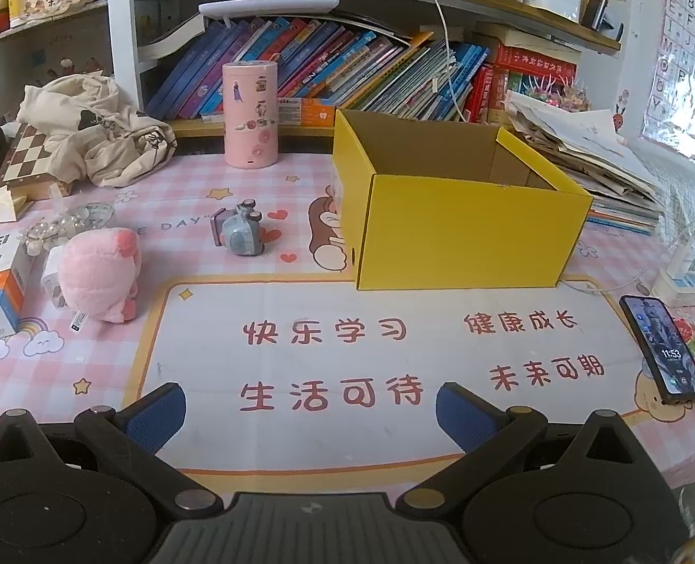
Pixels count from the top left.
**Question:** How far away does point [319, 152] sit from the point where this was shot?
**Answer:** The scene depth at point [319, 152] is 67.7 cm.

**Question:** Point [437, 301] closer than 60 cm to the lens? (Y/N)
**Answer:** Y

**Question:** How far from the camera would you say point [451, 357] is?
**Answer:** The depth of point [451, 357] is 31.6 cm.

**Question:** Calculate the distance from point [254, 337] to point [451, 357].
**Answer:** Point [451, 357] lies at a distance from point [254, 337] of about 16.4 cm.

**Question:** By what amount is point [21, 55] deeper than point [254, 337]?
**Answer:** In this image, point [21, 55] is behind point [254, 337] by roughly 27.4 cm.

